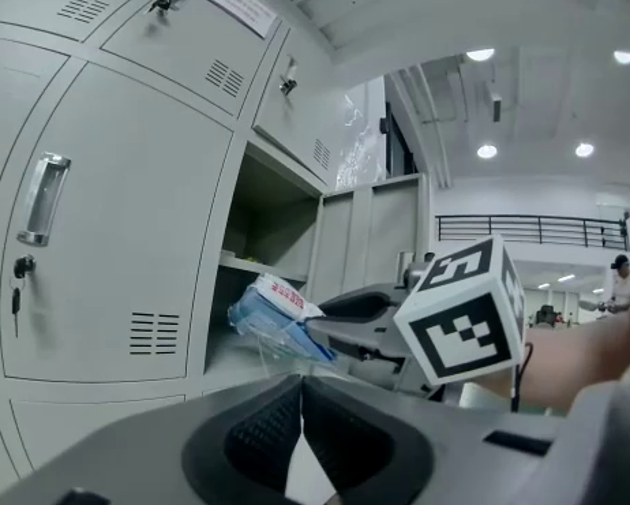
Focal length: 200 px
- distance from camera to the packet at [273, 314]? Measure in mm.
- 218 mm from the camera.
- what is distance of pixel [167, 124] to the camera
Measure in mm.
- The depth is 238 mm.
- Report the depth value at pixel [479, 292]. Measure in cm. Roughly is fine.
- 9 cm from the camera.
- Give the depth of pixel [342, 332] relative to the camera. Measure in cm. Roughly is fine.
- 18 cm.
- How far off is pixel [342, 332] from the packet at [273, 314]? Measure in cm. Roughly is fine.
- 8 cm or so.
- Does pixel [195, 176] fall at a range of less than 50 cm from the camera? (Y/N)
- Y
